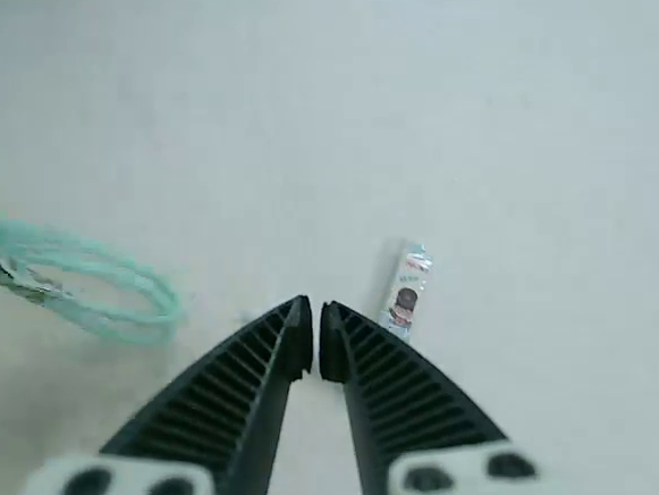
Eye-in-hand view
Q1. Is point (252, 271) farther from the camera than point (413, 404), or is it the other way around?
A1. point (252, 271)

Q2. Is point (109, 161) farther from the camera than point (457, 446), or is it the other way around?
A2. point (109, 161)

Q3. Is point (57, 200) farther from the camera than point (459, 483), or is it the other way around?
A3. point (57, 200)

